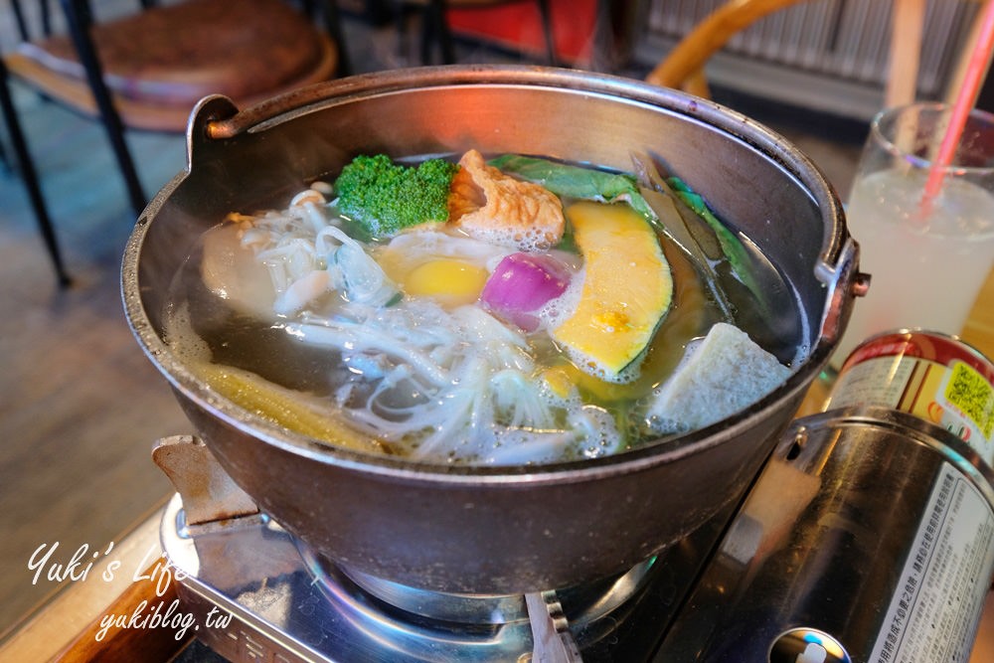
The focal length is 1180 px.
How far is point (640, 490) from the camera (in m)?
0.312
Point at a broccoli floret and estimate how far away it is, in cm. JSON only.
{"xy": [394, 193], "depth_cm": 45.9}
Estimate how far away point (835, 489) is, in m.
0.407
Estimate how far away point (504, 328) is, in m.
0.415
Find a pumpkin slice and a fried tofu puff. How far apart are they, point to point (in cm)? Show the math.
Pumpkin slice: pixel (615, 288), depth: about 43.5 cm
Fried tofu puff: pixel (503, 207), depth: about 46.1 cm
Gap across the image: about 5.3 cm
Depth gap = 46.1 - 43.5 = 2.6 cm
Total distance = sqrt(gap across the image^2 + depth gap^2) = sqrt(5.3^2 + 2.6^2) = 5.9 cm
